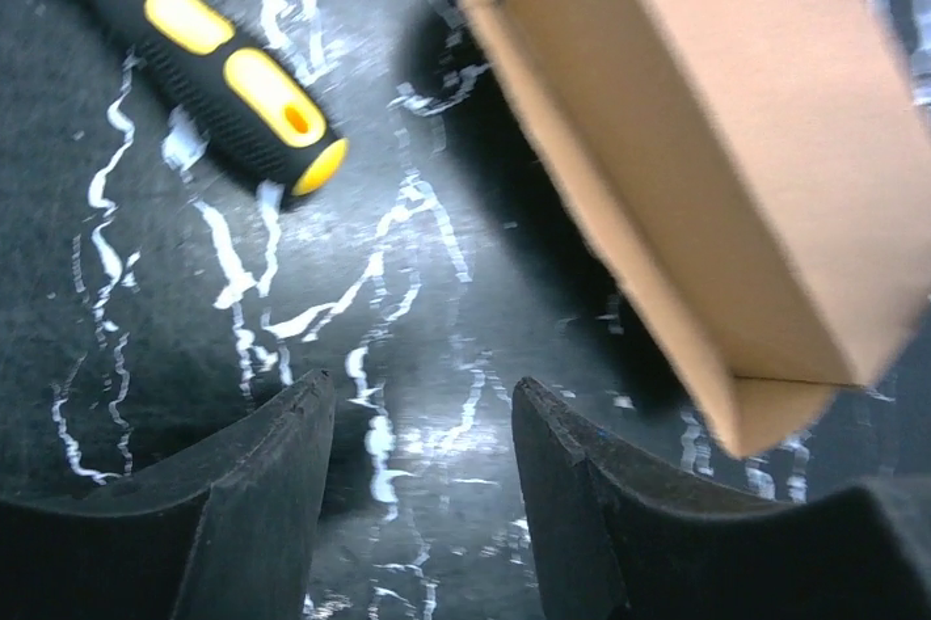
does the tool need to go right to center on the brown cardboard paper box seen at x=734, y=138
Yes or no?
yes
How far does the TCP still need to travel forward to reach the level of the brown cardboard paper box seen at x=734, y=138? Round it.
7 centimetres
